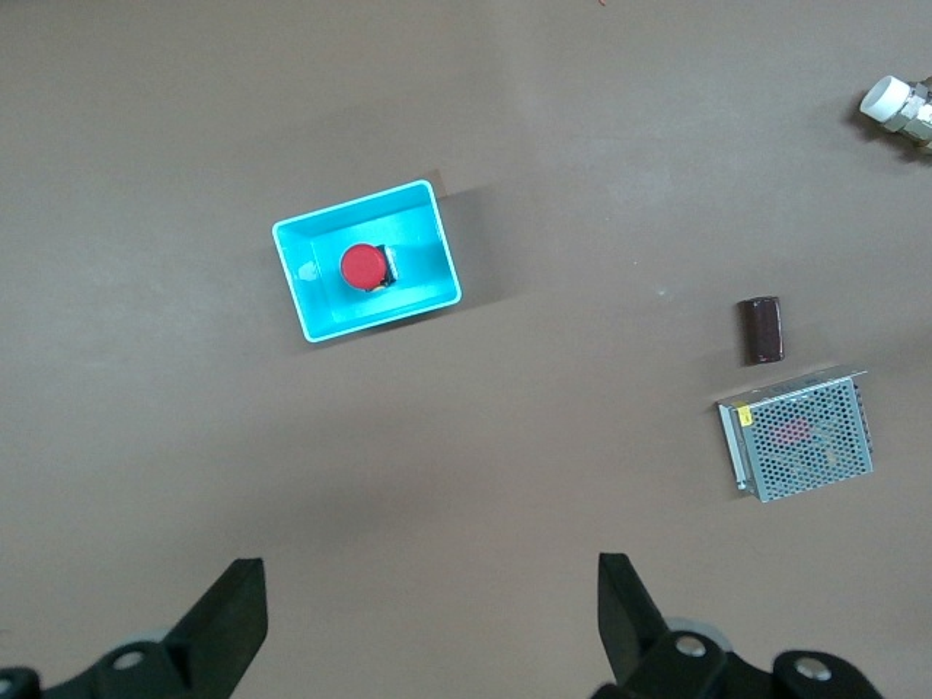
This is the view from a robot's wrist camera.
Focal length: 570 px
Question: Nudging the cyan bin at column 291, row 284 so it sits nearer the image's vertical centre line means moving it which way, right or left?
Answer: right

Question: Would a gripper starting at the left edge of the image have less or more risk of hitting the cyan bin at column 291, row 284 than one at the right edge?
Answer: more

